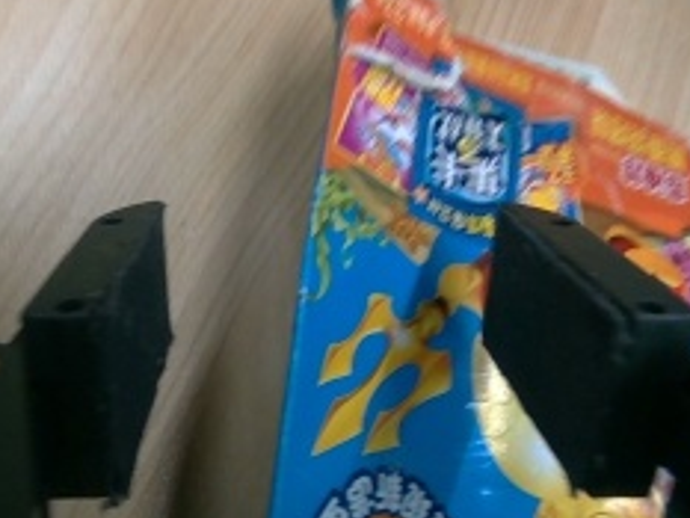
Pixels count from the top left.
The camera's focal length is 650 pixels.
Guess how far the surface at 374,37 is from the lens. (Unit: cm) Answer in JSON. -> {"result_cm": 11.5}
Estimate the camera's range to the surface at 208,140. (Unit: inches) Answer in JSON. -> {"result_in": 5.5}
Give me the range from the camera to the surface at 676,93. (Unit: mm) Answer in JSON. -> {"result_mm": 182}
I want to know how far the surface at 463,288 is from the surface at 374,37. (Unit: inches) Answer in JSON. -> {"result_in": 1.9}
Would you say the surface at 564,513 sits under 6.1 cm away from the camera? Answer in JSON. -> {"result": false}
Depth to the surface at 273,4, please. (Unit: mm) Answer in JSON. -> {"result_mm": 157}
